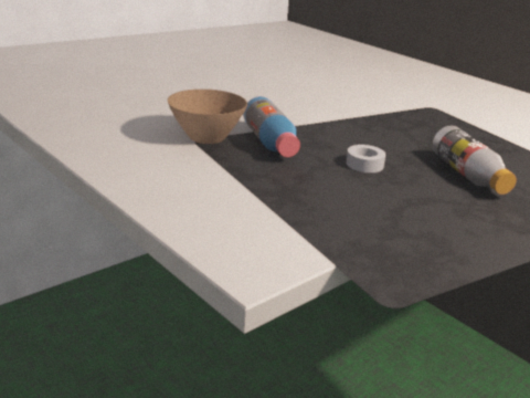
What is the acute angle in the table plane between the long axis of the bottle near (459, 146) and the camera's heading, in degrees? 18
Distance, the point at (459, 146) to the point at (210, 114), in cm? 34.2
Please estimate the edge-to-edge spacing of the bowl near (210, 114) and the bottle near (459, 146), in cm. 27.3
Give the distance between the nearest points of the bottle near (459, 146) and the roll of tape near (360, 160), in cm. 8.4
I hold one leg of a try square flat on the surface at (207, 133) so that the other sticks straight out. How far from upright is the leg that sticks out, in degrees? 57
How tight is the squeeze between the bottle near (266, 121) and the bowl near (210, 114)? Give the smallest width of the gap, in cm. 1.3
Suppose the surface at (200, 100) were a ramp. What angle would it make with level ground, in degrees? 64
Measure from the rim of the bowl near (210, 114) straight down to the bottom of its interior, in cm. 4.9
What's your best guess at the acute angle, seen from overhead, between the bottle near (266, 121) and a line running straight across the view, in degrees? 72
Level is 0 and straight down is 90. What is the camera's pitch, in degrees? 27
